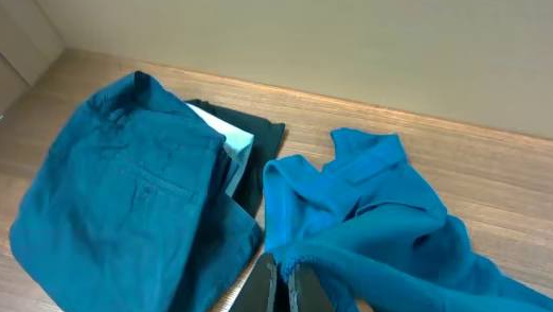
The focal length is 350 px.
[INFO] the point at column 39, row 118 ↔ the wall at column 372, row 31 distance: 0.571 m.
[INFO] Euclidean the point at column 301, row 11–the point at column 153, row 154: 0.276 m.
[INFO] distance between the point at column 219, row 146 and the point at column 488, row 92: 0.382 m.
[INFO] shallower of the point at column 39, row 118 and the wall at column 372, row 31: The wall at column 372, row 31.
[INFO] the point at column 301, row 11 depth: 0.455 m.
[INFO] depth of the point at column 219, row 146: 0.439 m.
